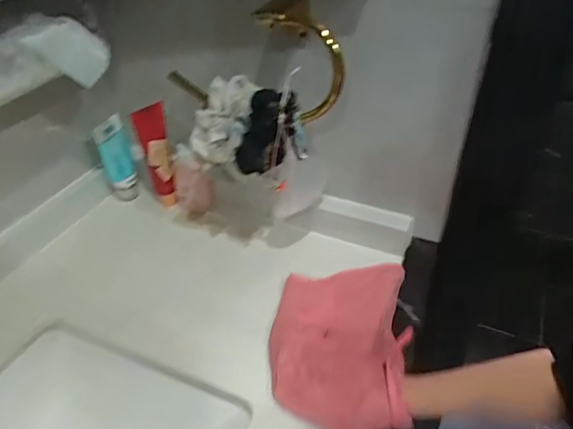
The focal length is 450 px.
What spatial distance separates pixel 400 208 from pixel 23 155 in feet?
1.729

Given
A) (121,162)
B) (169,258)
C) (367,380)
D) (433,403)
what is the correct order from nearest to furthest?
(433,403) → (367,380) → (169,258) → (121,162)

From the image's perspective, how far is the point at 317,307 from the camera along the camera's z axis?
540 mm

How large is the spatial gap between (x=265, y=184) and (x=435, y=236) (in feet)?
0.859

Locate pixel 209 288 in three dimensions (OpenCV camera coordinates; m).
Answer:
(-0.102, 0.098, 0.599)

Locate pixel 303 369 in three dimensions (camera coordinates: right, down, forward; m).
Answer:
(0.018, 0.162, 0.476)

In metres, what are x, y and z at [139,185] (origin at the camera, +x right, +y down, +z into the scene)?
(-0.248, -0.049, 0.766)

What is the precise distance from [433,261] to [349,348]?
0.246 m

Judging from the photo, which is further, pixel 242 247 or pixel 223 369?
pixel 242 247

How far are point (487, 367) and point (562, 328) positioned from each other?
1.617 m

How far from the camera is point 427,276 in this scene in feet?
2.299

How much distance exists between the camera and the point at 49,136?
660 millimetres

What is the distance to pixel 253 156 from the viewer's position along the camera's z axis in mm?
513

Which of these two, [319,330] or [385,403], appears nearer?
[385,403]

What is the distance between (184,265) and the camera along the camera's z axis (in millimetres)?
611

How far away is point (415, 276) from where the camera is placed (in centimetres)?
69.9

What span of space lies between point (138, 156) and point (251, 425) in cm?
46.0

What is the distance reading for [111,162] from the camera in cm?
70.0

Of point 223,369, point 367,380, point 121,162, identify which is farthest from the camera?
point 121,162

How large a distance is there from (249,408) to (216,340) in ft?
0.323

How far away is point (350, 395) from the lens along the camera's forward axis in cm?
46.2

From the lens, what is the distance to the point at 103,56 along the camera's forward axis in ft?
1.824

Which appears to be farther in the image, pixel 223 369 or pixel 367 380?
pixel 223 369
